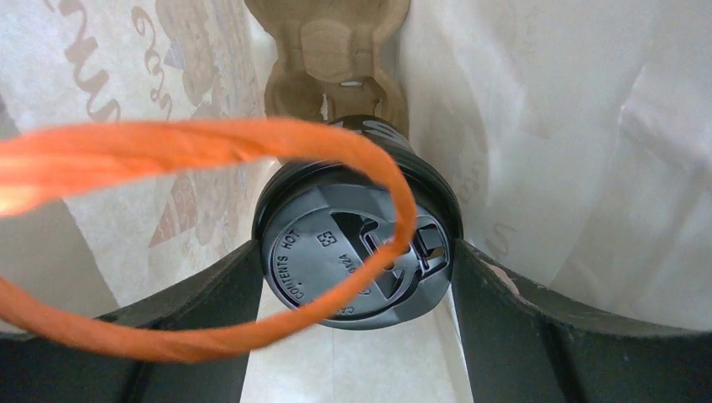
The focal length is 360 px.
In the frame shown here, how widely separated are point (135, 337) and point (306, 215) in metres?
0.07

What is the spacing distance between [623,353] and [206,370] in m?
0.09

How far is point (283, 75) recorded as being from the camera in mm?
217

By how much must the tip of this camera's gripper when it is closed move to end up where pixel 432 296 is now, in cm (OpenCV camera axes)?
(3.1, 2.0, -0.2)

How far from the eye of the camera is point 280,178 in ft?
0.45

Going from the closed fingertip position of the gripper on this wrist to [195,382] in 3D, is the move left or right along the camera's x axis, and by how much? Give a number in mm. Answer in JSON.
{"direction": "left", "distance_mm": 36}

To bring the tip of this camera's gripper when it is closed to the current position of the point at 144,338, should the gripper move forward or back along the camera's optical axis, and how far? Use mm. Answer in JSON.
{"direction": "back", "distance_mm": 85}

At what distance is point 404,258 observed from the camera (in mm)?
141

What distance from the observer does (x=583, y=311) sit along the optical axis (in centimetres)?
7.8

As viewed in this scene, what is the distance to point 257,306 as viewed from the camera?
5.20 inches

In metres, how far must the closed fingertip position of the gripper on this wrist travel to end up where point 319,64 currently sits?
0.12

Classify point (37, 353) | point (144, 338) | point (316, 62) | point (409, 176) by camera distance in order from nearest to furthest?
point (37, 353), point (144, 338), point (409, 176), point (316, 62)

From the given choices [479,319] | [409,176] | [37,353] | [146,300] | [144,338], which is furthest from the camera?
[409,176]

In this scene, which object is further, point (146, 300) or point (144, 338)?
point (146, 300)

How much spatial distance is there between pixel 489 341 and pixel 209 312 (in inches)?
2.99

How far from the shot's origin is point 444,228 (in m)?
0.14

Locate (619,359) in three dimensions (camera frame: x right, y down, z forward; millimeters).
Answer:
(37, 22, 51)

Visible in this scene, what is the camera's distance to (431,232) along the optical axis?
0.14 m

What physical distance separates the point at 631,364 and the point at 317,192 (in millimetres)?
99

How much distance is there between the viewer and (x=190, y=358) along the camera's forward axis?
8.1 cm

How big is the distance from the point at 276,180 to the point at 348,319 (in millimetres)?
67

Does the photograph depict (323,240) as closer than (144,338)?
No

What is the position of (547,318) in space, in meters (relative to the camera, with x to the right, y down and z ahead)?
(0.037, 0.023, 0.072)

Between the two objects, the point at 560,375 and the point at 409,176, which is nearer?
the point at 560,375

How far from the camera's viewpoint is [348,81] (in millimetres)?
221

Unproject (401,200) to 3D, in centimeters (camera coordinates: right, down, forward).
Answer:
(1.4, -0.1, 12.8)
